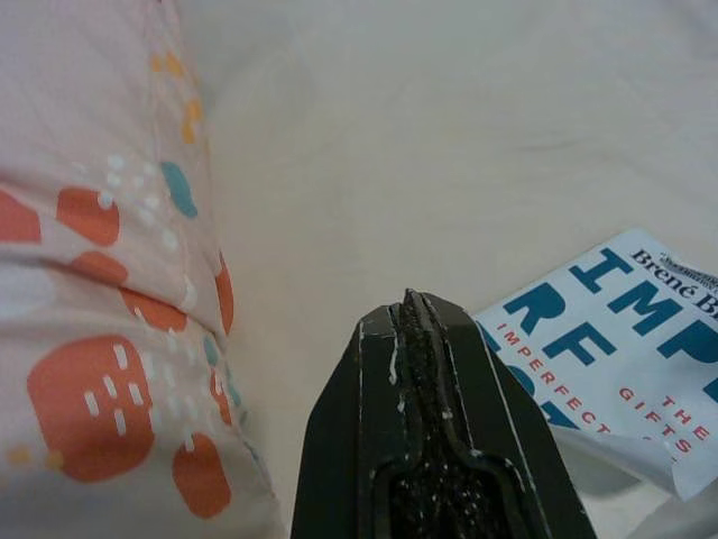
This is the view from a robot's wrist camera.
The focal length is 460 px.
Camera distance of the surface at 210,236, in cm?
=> roughly 24 centimeters
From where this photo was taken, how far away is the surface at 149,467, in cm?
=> roughly 15 centimeters
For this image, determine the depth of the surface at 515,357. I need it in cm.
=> roughly 27 centimeters
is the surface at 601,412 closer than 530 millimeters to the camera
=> yes
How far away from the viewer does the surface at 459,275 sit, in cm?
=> roughly 30 centimeters
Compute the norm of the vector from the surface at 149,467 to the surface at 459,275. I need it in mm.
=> roughly 214 millimeters
